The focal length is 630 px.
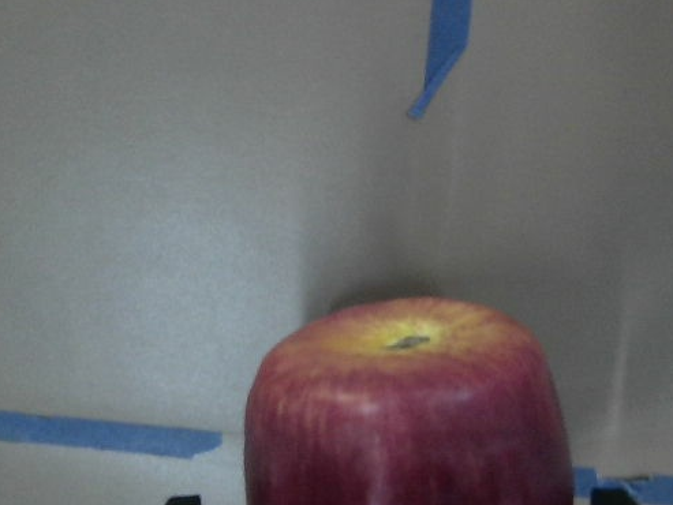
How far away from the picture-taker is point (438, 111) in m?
0.17

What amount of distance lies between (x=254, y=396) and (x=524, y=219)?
85 mm

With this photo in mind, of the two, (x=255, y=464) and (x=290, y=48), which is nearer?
(x=255, y=464)

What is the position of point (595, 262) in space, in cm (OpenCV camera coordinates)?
(6.9, 0.3, 16.9)

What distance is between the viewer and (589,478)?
18.0cm

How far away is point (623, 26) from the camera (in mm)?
158

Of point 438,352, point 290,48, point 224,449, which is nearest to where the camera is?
point 438,352

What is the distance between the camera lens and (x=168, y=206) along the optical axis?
0.588ft

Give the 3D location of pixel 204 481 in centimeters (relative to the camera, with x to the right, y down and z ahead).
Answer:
(-4.1, 7.0, 19.4)

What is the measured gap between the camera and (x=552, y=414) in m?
0.13

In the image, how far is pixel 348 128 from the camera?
0.17 m

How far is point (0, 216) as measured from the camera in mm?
185

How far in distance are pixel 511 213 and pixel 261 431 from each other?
0.288 ft

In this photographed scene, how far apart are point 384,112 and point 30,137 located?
0.324ft

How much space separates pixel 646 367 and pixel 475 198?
0.219 feet

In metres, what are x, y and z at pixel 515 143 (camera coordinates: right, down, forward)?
(0.047, -0.028, 0.166)

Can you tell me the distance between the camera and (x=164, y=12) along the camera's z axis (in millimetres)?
170

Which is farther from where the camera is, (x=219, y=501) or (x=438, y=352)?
(x=219, y=501)

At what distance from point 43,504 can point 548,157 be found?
7.32 inches

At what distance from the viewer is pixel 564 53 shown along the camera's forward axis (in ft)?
0.53

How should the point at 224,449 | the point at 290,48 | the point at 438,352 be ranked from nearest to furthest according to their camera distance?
the point at 438,352 < the point at 290,48 < the point at 224,449

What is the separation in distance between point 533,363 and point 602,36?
8.6 cm

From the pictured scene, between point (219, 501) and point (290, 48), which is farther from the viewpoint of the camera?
point (219, 501)
